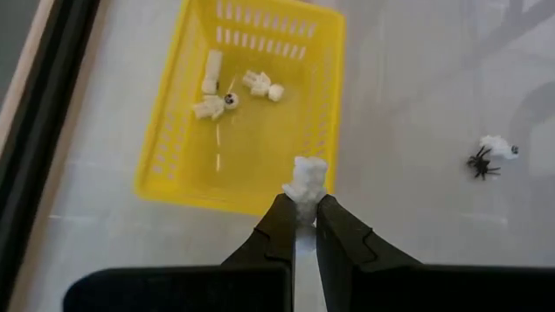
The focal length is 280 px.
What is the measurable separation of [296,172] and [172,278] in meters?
0.070

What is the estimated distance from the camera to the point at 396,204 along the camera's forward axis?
0.238 metres

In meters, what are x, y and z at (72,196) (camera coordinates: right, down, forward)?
(-0.145, 0.028, 0.198)

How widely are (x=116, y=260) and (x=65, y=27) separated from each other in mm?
177

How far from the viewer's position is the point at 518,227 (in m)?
0.252

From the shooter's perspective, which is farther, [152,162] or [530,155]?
[530,155]

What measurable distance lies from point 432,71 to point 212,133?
22.1 centimetres

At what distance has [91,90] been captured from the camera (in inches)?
8.57

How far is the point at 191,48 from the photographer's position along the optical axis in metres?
0.204

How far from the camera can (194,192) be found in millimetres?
189

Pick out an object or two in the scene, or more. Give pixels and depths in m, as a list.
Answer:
- yellow basket [251, 102]: 0.233 m

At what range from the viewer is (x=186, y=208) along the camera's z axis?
0.210m

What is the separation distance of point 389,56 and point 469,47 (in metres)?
0.097

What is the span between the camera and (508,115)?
280 millimetres

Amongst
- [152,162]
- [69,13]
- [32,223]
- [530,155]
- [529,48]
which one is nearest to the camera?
[152,162]

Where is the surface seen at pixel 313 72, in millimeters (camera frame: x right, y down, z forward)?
(30, -69, 235)

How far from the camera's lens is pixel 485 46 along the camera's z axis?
29.7 centimetres

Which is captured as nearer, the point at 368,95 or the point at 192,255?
the point at 192,255
